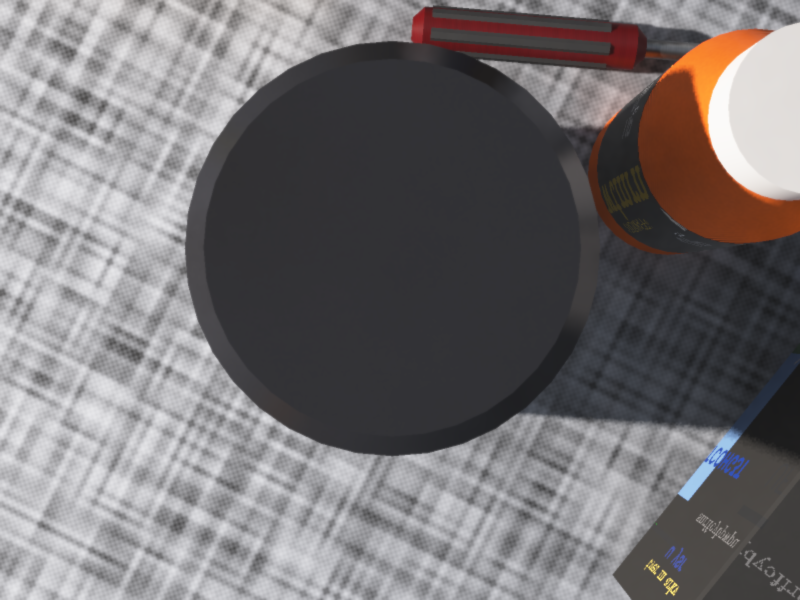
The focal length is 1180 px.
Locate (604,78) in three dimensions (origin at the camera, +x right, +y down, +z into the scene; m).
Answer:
(0.055, -0.059, 0.316)

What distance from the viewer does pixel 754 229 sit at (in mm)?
234

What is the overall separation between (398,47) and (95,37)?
13.7cm

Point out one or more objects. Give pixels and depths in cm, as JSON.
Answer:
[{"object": "screwdriver", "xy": [541, 38], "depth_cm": 30.4}]

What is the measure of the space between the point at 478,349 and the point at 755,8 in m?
0.16

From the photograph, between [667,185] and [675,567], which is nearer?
[667,185]

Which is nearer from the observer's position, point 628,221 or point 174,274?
point 628,221

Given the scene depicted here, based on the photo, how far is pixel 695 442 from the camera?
0.32 metres

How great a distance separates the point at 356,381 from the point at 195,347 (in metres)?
0.12

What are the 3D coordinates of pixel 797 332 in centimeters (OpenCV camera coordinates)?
(10.7, 0.9, 31.6)

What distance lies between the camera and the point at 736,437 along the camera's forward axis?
30.6 centimetres

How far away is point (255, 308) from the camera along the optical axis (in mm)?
206

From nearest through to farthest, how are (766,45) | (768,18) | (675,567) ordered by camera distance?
(766,45)
(675,567)
(768,18)

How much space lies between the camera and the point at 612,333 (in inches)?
12.45

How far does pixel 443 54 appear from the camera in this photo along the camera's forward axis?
20.9 cm

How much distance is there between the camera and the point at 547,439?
0.32 metres

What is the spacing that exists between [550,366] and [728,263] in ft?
0.41

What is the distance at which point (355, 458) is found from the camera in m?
0.32
